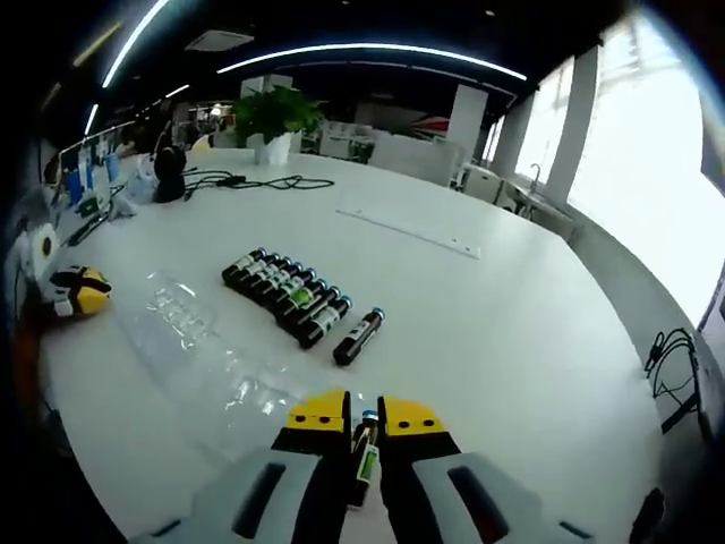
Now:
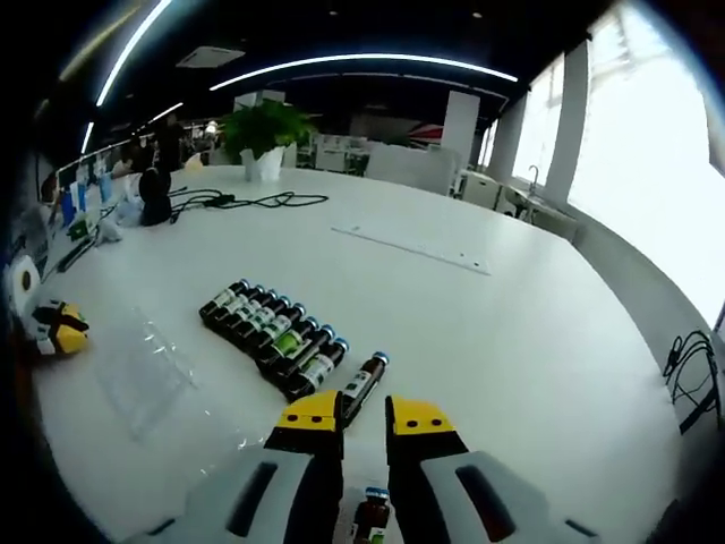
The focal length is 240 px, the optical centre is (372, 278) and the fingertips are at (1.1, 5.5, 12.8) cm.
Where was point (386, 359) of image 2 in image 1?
[383, 315]
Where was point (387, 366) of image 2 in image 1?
[384, 321]
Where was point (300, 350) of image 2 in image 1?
[312, 303]
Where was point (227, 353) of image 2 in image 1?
[246, 307]
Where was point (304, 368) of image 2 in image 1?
[315, 317]
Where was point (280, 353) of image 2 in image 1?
[295, 305]
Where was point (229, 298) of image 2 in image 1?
[249, 262]
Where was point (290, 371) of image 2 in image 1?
[303, 319]
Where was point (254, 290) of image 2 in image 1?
[271, 257]
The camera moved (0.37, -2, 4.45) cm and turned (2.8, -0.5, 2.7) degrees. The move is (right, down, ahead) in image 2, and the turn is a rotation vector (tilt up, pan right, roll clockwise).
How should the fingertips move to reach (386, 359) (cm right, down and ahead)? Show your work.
Match in image 1: (383, 315)
Lens distortion: too large to triangulate
Estimated depth ~ 19.1 cm
Right of the camera ~ 1.2 cm
Down from the camera ~ 6.7 cm
Offset = (right, down, depth) - fingertips = (1.2, 6.7, 19.1) - (1.1, 5.5, 12.8) = (0.1, 1.2, 6.3) cm
Is that point where the fingertips would close? no
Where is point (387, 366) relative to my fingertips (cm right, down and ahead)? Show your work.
Match in image 1: (384, 321)
Lens distortion: too large to triangulate
Estimated depth ~ 20.2 cm
Right of the camera ~ 1.4 cm
Down from the camera ~ 7.7 cm
Offset = (right, down, depth) - fingertips = (1.4, 7.7, 20.2) - (1.1, 5.5, 12.8) = (0.3, 2.2, 7.4) cm
Is that point where the fingertips would close? no
